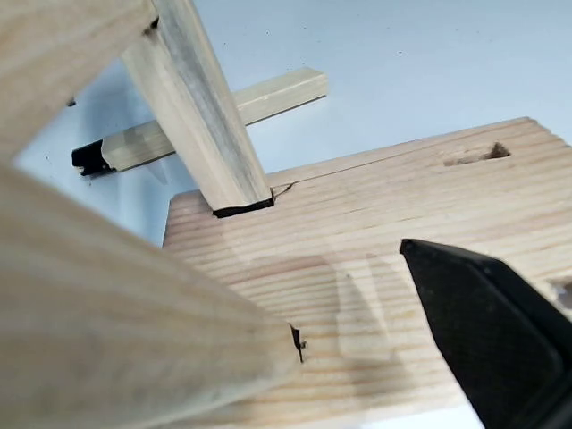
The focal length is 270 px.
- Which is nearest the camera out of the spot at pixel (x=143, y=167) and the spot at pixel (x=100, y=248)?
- The spot at pixel (x=100, y=248), it seems.
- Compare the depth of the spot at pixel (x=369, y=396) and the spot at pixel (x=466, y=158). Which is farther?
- The spot at pixel (x=466, y=158) is more distant.
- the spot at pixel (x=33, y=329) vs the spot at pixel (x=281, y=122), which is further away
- Probably the spot at pixel (x=281, y=122).
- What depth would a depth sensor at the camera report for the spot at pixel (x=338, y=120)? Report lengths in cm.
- It's about 24.5 cm away.
